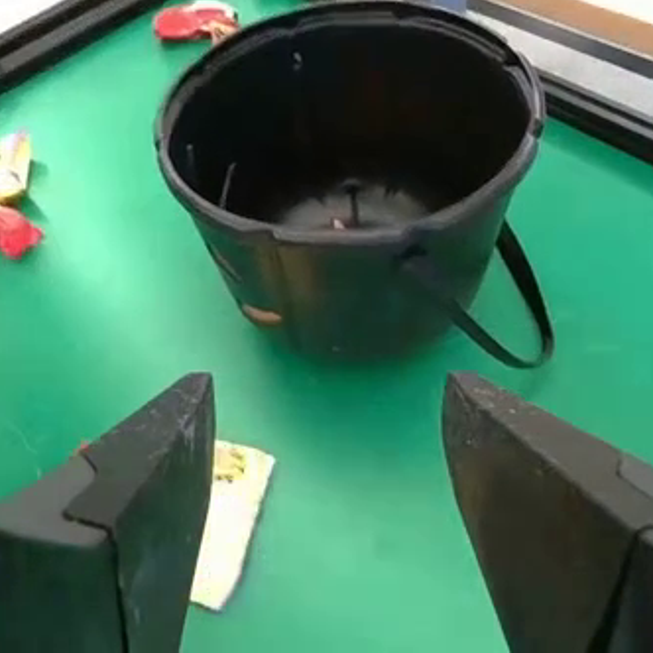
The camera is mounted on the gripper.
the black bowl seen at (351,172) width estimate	14.6 centimetres
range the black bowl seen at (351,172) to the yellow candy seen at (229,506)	22.4 centimetres
